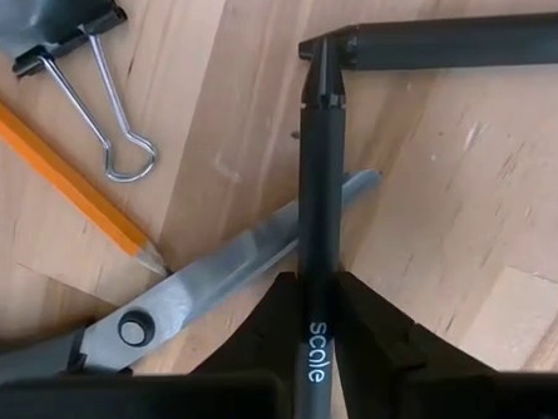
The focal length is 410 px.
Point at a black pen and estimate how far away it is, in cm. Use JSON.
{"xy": [320, 180], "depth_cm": 9.1}
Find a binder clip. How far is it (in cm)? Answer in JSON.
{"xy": [62, 37], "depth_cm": 10.1}
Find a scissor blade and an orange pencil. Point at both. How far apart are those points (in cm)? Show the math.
Scissor blade: at (248, 257), depth ≈ 10.6 cm
Orange pencil: at (11, 129), depth ≈ 10.8 cm
Gap in the image plane ≈ 7.2 cm
Depth gap = 10.8 - 10.6 = 0.2 cm
Straight-line distance = √(gap in the image plane² + depth gap²) = √(7.2² + 0.2²) = 7.2 cm
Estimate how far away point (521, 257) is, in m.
0.099
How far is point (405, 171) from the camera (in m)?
0.098
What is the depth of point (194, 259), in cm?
11.3
